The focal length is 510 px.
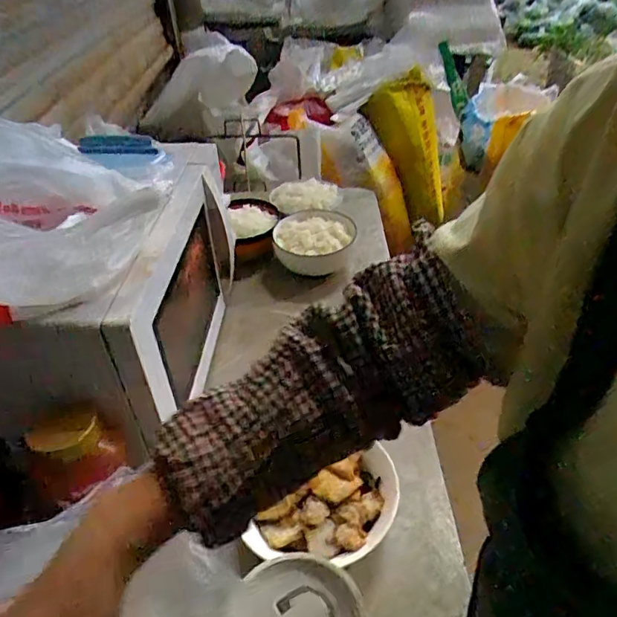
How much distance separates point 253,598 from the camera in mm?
423

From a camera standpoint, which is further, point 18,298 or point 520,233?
point 18,298

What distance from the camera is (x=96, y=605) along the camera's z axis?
26.6 centimetres

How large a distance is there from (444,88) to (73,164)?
1.862 metres

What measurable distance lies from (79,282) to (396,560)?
433 mm

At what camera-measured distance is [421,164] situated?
209.9cm

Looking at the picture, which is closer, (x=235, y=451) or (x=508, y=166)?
(x=508, y=166)

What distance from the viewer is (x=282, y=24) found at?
2.028 meters

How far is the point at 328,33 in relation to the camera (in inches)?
81.58

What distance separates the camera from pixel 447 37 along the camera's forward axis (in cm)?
208.5

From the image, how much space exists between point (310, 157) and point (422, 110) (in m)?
0.521

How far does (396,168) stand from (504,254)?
6.010 ft

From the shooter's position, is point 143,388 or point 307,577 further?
point 143,388

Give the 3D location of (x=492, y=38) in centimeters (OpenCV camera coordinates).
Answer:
(80.4, -118.0, 221.4)

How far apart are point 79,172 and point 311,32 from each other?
5.769 ft

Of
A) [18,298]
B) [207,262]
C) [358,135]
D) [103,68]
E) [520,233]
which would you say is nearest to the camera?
[520,233]

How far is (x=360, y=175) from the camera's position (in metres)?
1.920

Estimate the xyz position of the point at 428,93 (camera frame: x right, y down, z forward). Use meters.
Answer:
(0.475, -0.851, 2.004)

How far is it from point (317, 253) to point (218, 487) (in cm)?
67.1

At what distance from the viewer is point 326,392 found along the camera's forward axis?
319 millimetres

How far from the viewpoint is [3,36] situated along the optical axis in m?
0.700

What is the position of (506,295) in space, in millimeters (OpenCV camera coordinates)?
(110, -7, 283)

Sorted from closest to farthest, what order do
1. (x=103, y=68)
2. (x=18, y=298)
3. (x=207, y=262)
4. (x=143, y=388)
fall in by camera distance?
(x=18, y=298) < (x=143, y=388) < (x=207, y=262) < (x=103, y=68)
